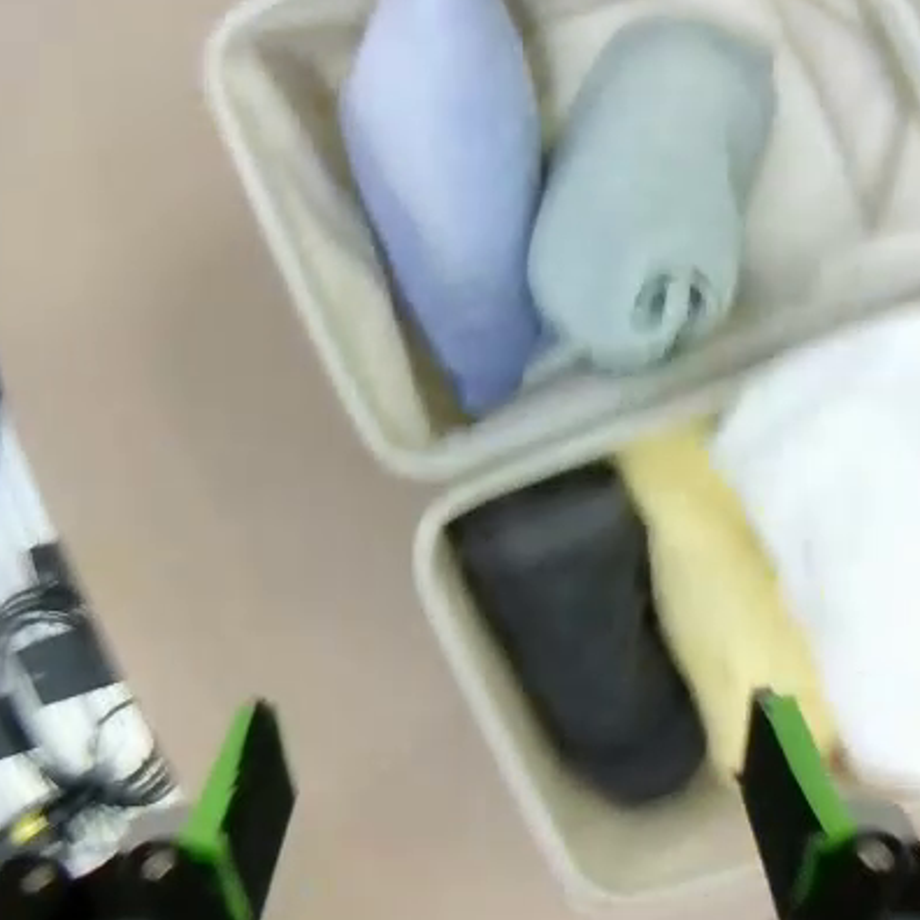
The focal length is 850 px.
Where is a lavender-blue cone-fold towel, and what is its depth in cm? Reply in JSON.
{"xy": [442, 135], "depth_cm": 31.3}
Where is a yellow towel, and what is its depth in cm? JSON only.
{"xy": [737, 642], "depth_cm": 38.3}
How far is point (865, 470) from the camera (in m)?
0.310
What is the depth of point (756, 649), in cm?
38.1
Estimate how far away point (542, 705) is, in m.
0.403
